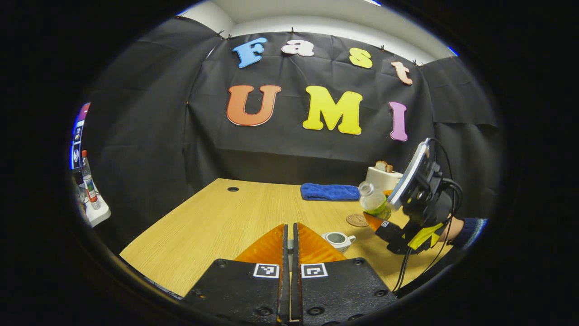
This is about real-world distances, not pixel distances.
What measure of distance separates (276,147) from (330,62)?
28.08 inches

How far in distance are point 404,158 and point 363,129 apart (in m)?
0.362

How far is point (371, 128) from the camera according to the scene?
27.68 inches

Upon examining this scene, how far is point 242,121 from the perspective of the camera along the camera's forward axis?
2.271 ft

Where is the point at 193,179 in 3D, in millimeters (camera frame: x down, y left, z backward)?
(80, 544, -704)

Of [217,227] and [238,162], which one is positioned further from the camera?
[238,162]

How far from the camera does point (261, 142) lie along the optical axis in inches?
27.88

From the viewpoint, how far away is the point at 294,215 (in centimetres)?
44.1

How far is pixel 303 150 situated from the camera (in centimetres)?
71.7

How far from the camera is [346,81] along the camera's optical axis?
67.0 centimetres

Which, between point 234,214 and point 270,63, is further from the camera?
point 270,63

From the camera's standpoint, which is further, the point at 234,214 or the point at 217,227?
the point at 234,214

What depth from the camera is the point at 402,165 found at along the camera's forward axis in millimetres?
711

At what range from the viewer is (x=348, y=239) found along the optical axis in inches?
9.52

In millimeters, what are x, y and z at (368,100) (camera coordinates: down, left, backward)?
(-449, -479, -686)

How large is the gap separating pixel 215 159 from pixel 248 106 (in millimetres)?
369

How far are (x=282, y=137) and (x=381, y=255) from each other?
0.680m

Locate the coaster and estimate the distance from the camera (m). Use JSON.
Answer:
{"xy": [357, 220], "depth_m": 0.410}
